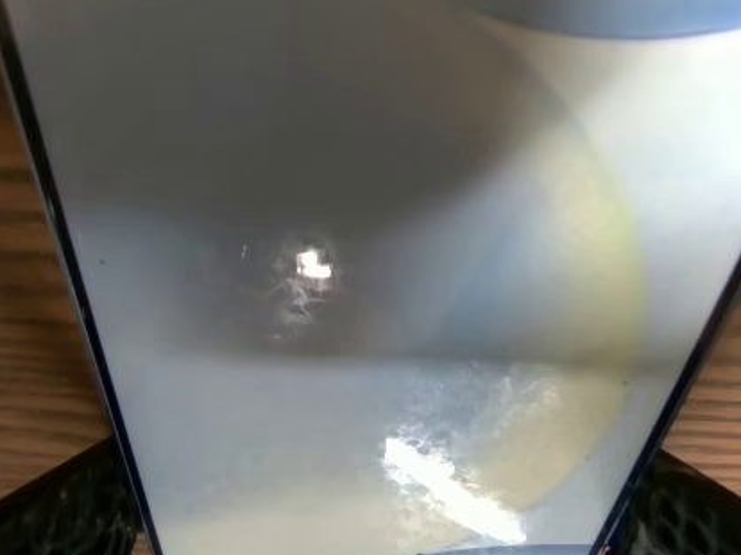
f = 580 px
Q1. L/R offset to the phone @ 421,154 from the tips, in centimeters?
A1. Right by 0.5 centimetres.

